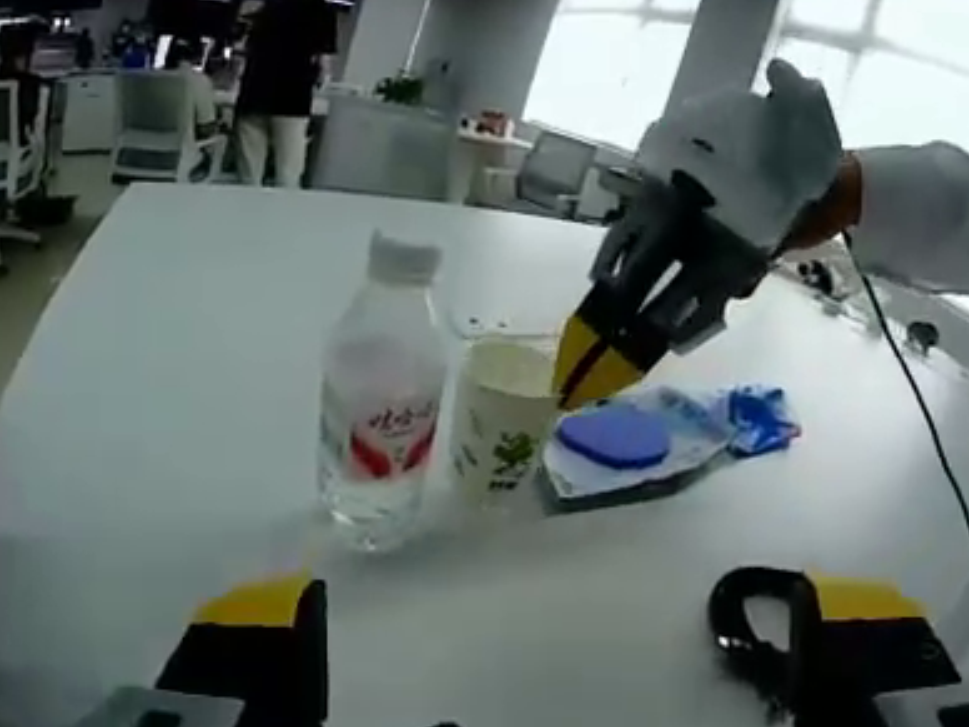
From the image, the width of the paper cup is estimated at 5.7 cm.
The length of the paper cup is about 9.1 cm.
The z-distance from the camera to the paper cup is 27.5 cm.
